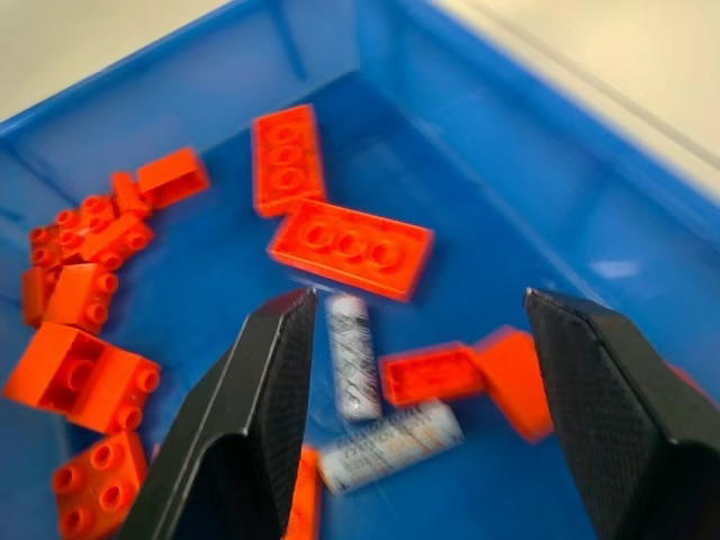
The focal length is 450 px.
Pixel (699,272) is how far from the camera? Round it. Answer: roughly 12 cm
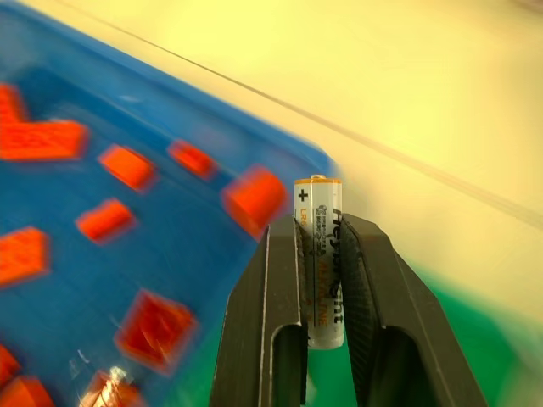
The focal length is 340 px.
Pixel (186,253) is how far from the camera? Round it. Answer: roughly 22 cm
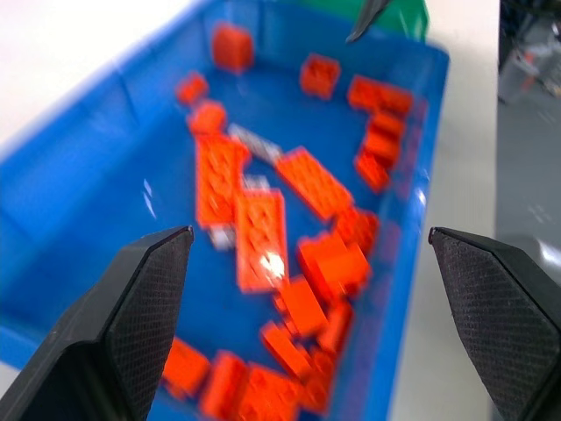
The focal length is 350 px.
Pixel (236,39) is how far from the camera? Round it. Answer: roughly 33 cm
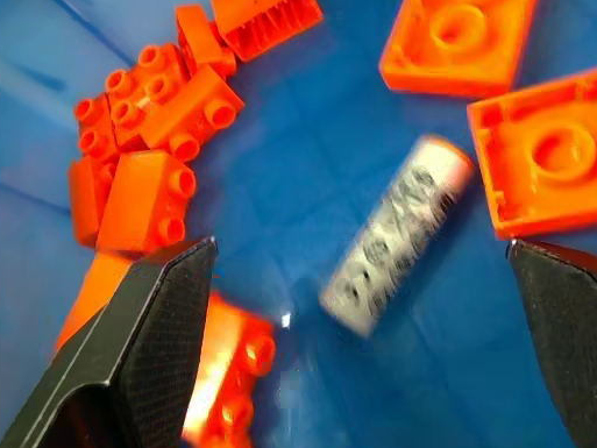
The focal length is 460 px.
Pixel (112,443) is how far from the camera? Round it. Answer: roughly 6 cm
